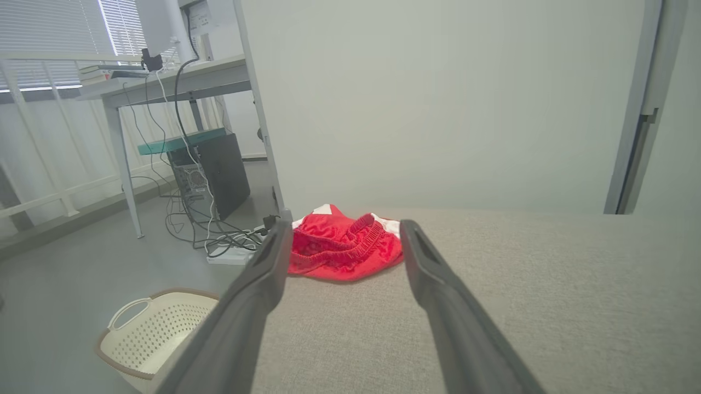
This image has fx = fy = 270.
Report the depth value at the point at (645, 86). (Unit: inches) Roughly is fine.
Approximately 22 in.
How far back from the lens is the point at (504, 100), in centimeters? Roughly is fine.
Approximately 67 cm.
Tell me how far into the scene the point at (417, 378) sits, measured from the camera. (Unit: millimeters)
Approximately 224 mm.
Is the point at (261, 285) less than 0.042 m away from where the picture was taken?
No.
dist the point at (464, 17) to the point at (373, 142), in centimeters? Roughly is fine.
Approximately 38 cm.
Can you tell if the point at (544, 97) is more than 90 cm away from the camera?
No.
